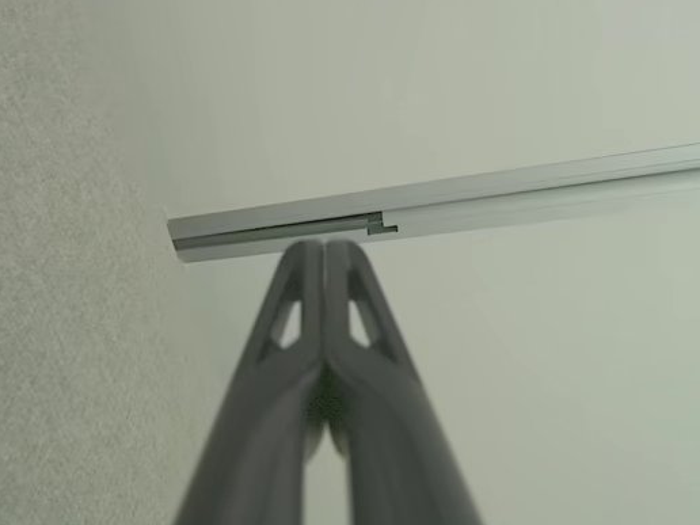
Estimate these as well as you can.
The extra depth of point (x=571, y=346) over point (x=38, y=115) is twenty-one inches.
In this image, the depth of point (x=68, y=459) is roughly eleven inches.
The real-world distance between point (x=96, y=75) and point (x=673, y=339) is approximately twenty-eight inches.
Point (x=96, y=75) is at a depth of fourteen inches.
